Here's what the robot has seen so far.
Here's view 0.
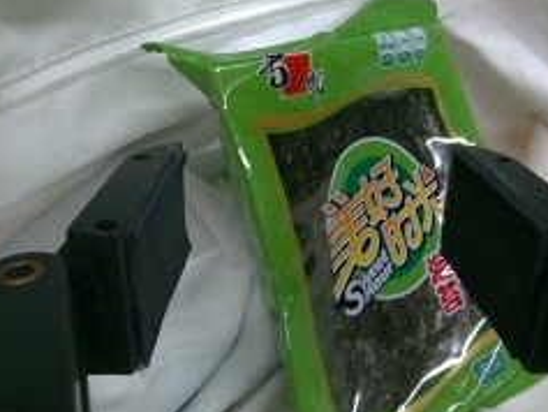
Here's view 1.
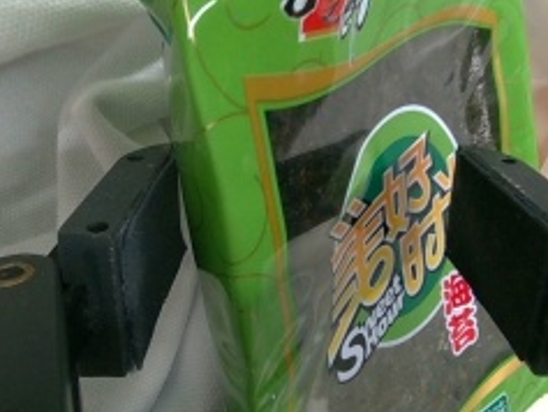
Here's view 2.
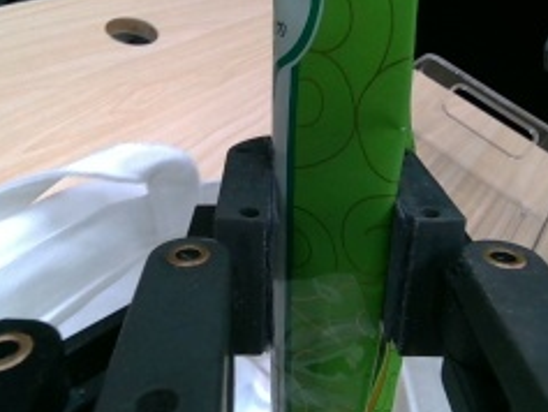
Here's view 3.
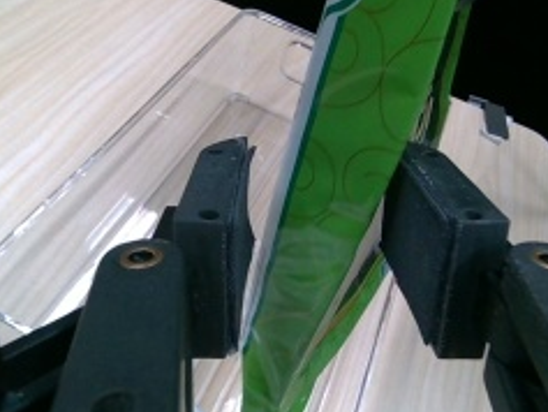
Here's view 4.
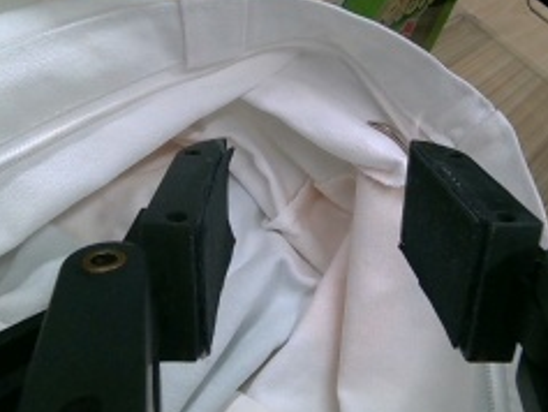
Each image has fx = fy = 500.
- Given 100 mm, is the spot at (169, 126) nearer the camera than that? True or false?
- False
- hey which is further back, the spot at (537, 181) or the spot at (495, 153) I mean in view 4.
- I think the spot at (537, 181).
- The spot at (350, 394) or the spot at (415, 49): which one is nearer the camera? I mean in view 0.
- The spot at (350, 394) is closer to the camera.
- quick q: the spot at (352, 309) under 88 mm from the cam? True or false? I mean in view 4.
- False
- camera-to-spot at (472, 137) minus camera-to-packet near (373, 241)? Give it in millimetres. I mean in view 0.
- By about 27 mm.
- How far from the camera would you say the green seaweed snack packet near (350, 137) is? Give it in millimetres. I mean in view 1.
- Roughly 85 mm.
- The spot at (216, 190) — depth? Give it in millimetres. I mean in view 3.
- Looks like 89 mm.
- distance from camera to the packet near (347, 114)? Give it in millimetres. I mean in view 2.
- Close to 79 mm.
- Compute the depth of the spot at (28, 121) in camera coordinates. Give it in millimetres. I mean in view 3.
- Estimated at 344 mm.
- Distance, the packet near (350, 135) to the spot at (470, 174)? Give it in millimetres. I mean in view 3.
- I get 336 mm.
